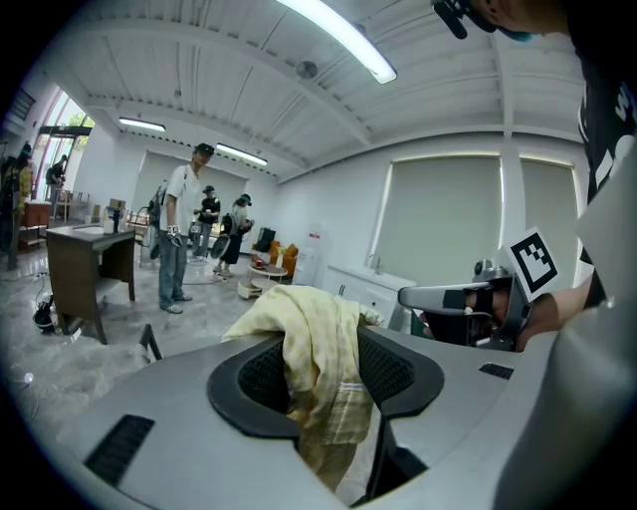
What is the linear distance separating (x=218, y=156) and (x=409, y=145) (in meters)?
4.615

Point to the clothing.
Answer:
[317,344]

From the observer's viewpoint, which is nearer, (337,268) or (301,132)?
(337,268)

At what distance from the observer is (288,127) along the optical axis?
217.6 cm

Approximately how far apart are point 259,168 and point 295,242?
2672mm

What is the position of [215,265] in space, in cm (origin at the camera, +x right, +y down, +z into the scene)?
(-227.2, 22.7, 282.1)

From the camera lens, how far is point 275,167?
387.5 cm

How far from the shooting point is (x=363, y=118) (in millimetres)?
1640

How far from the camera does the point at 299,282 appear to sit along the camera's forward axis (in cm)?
268.0

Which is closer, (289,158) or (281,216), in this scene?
(289,158)

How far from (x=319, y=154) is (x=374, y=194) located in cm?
169.6

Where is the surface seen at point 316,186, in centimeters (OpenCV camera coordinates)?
(-14.2, -153.3, 322.1)

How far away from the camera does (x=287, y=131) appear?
2.288m

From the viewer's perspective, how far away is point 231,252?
2.397 metres

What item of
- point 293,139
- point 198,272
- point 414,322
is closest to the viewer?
point 414,322

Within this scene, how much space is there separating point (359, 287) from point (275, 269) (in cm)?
129.6

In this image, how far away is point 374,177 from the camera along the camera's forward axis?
2163 millimetres

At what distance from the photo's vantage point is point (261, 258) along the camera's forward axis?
3.356 metres
